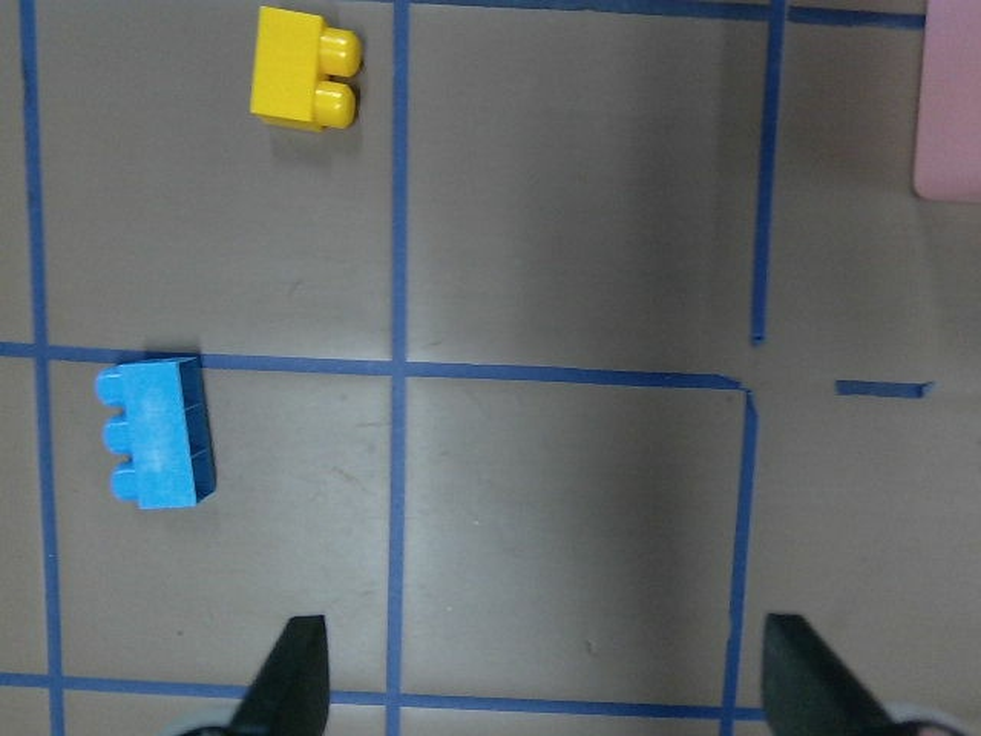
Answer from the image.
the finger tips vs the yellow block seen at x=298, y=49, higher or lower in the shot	lower
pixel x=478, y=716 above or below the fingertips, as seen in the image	below
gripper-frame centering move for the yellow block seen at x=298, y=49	left by 13 centimetres, up by 22 centimetres
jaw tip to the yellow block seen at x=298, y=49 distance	39 centimetres
